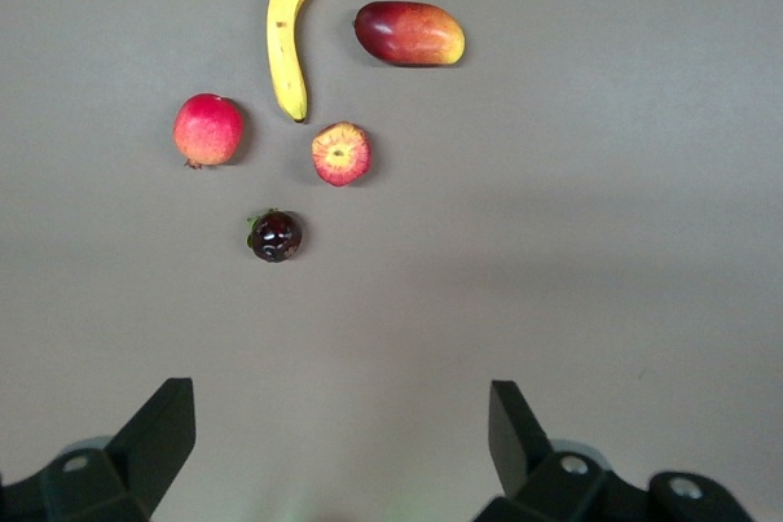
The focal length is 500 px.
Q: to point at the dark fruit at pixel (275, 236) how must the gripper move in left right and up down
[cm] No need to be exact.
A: left by 10 centimetres, up by 0 centimetres
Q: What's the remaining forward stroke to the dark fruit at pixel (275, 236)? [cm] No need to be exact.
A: 42 centimetres
